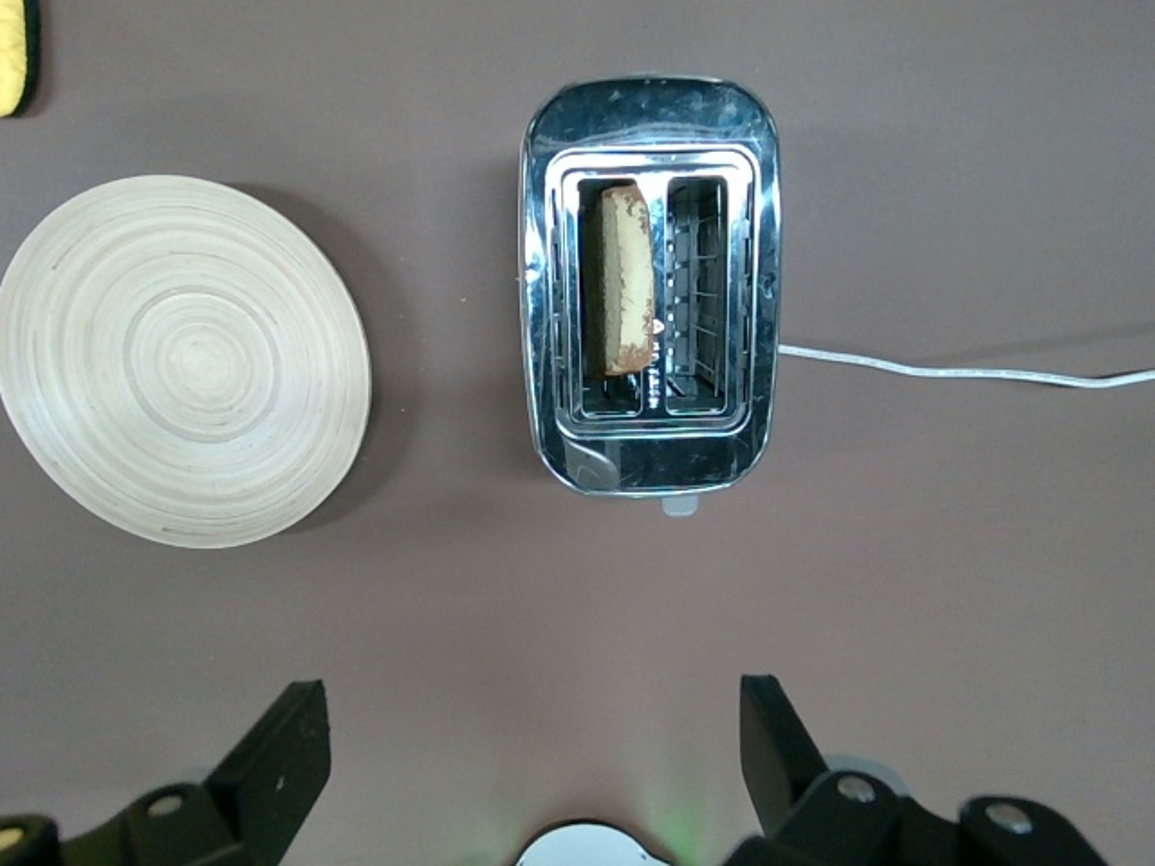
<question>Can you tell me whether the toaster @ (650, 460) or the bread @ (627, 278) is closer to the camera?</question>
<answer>bread</answer>
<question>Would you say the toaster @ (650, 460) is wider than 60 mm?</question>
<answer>yes</answer>
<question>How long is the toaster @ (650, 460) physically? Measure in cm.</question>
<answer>24.4</answer>
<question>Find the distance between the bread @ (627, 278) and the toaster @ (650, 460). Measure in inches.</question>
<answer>4.8</answer>
